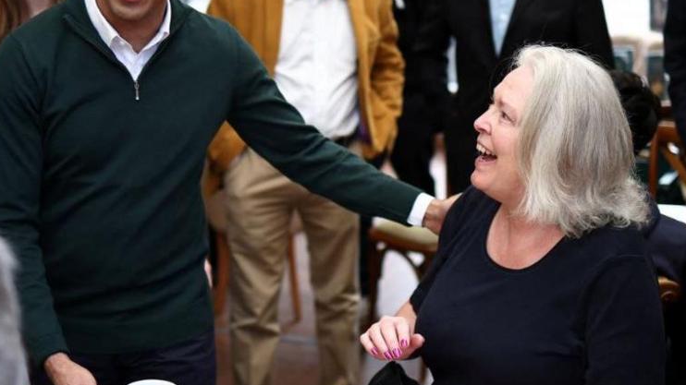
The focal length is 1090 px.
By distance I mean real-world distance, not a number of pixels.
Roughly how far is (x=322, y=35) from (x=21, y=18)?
124 cm

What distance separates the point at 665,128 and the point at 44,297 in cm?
288

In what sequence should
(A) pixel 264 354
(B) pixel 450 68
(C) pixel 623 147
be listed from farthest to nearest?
(B) pixel 450 68 > (A) pixel 264 354 > (C) pixel 623 147

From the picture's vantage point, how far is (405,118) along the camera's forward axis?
5.44 metres

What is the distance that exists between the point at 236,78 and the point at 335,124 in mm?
1578

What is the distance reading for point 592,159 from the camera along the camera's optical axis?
2009 mm

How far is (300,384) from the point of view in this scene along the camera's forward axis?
4.57 m

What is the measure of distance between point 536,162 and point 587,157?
0.09m

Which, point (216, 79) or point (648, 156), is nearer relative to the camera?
point (216, 79)

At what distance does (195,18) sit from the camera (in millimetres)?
2347

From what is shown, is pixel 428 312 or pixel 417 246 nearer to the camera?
pixel 428 312

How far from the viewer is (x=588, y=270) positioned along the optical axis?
1916mm

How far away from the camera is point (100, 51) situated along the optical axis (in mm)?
2165

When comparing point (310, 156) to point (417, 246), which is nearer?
point (310, 156)

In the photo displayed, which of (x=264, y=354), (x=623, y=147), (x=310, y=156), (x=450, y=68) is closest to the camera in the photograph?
(x=623, y=147)

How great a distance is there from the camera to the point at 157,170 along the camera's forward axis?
223 centimetres

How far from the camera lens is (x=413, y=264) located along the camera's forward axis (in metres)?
4.53

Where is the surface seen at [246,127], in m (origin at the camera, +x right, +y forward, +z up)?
(-0.22, 2.52, 0.15)

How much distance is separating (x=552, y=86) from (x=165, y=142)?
0.79 m

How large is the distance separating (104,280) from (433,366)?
0.69 m

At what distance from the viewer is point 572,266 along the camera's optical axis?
1947 millimetres

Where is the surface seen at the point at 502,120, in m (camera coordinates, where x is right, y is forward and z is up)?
(0.31, 2.10, 0.14)

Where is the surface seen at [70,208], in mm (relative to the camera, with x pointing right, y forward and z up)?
(-551, 2201, -32)
